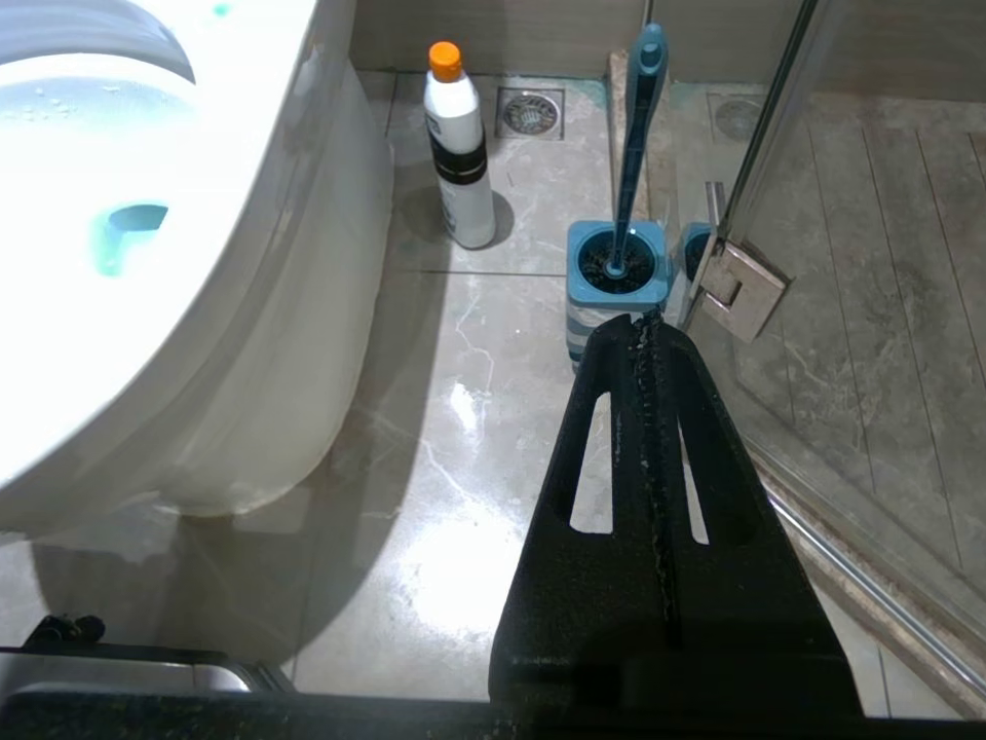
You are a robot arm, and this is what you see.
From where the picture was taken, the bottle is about 64.6 cm away.
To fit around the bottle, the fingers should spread 5.6 cm.
